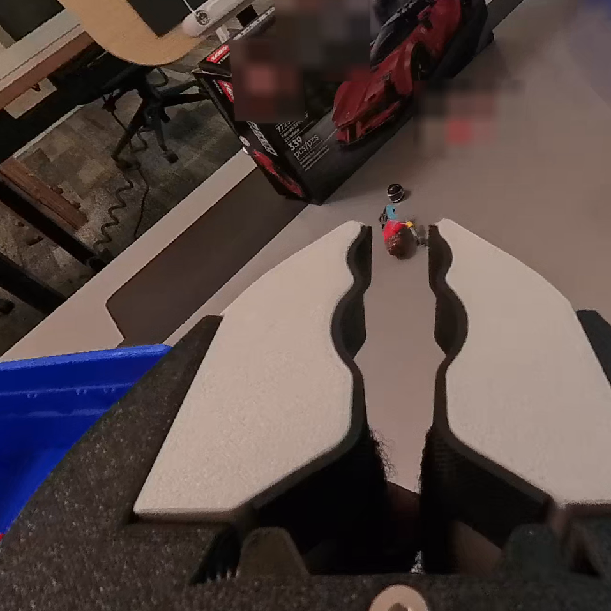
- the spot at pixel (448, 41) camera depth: 0.459 m
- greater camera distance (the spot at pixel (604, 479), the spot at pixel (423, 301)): the spot at pixel (423, 301)
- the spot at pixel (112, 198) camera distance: 2.681 m
